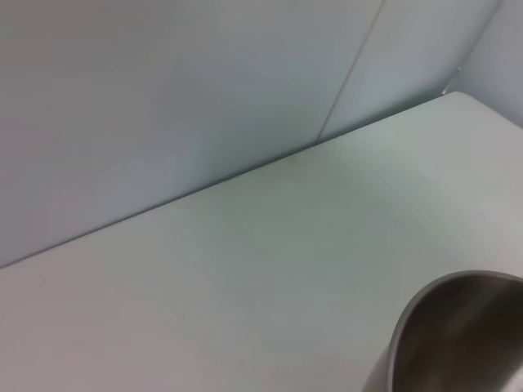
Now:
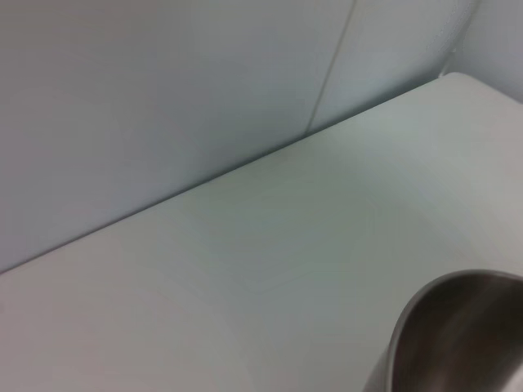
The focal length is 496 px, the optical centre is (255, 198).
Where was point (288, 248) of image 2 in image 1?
[298, 245]
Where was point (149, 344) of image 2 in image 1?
[174, 321]
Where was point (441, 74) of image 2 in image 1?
[445, 91]
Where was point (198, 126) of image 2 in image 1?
[225, 129]
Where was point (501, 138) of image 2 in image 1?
[498, 156]
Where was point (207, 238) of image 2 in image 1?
[227, 231]
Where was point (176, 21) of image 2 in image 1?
[219, 36]
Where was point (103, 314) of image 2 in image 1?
[134, 292]
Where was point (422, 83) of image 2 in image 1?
[427, 99]
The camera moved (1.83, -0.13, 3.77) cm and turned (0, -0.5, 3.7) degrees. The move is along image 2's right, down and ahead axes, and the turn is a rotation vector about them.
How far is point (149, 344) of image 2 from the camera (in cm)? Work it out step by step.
Match in image 1: (174, 321)
Lens distortion: small
With the camera's turn undone = (174, 321) rotated by (0, 0.5, -3.7) degrees = (187, 326)
Shift in x = 187 - 149 = 38 px
Pixels from centre = 187 - 255 = -68 px
Depth = (focal length * move right - pixels from centre * move ahead) / shift = (496 * 1.83 - (-68) * 3.77) / 38 = (907.68 - (-256.36)) / 38 = 1164.04 / 38 = 30.6 cm
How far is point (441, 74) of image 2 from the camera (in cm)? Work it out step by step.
Match in image 1: (445, 91)
Lens distortion: small
With the camera's turn undone = (445, 91) rotated by (0, 0.5, -3.7) degrees = (443, 78)
Shift in y = 78 - 74 = 4 px, too small to triangulate
Depth: about 80.0 cm
